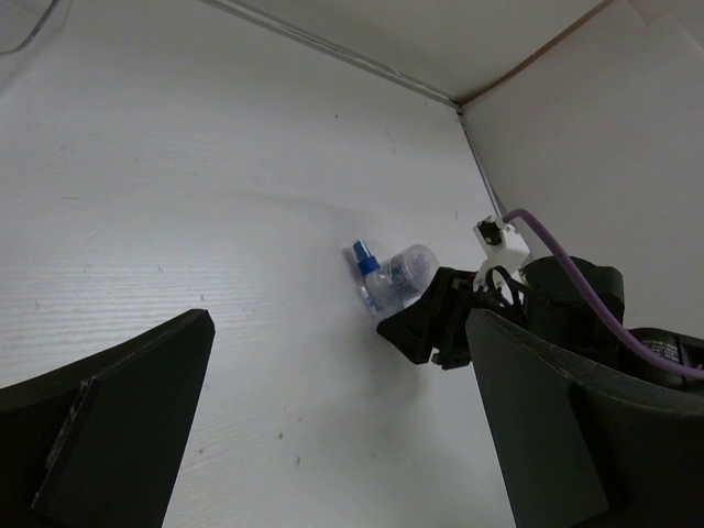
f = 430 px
How much larger is the depth of the point at (x=598, y=173) than that of the point at (x=196, y=15), in centimeters? Format: JSON
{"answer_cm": 30.2}
Which of the point at (x=111, y=153) or the point at (x=406, y=325) is the shorter distance from the camera? Format: JSON
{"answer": "point at (x=111, y=153)"}
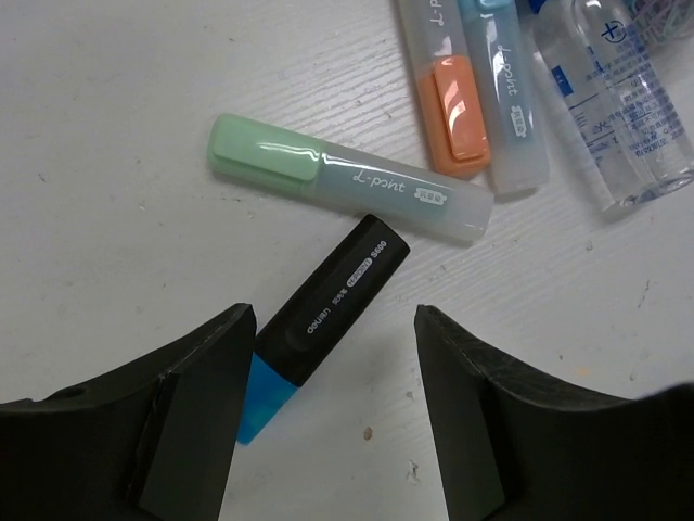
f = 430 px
How much larger is the depth of the point at (x=193, y=268) than that of the point at (x=125, y=454), in centimeters? Format: JSON
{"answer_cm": 11.1}
Which of the point at (x=153, y=464) or the point at (x=410, y=348) is the shorter distance from the camera? Format: JSON
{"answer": "point at (x=153, y=464)"}
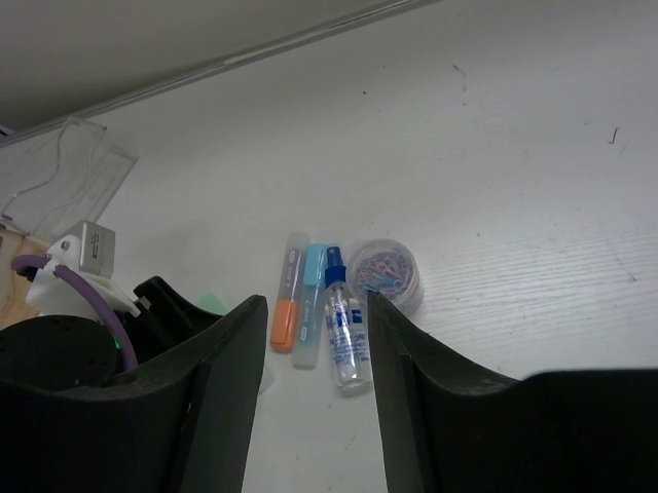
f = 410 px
How much larger is the depth of the point at (x=1, y=112) than that of the point at (x=133, y=150), in centimeters? Format: JSON
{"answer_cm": 14.7}
Which of the point at (x=80, y=331) or the point at (x=644, y=418) is the shorter distance from the camera? Format: JSON
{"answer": "point at (x=644, y=418)"}
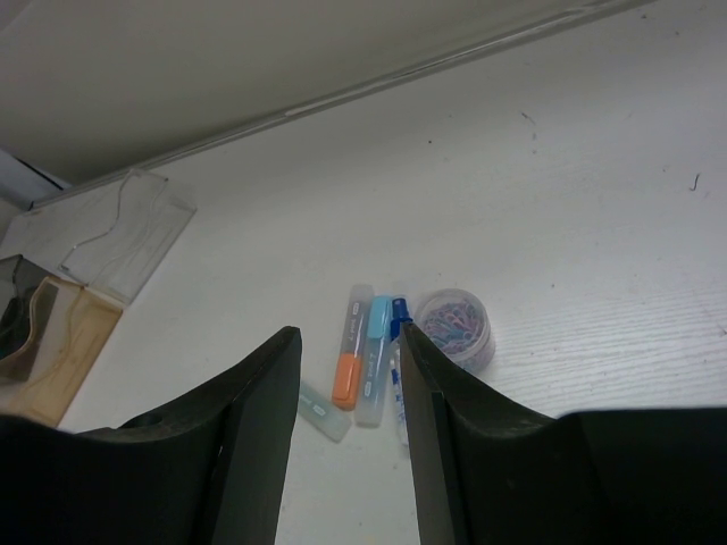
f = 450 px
How much larger is the depth of the point at (x=65, y=358) than that of the point at (x=707, y=341), in centimeters? Format: JSON
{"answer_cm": 22.8}
Which of the point at (x=297, y=22) or the point at (x=439, y=360) is the shorter distance from the camera? Format: JSON
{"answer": "point at (x=439, y=360)"}
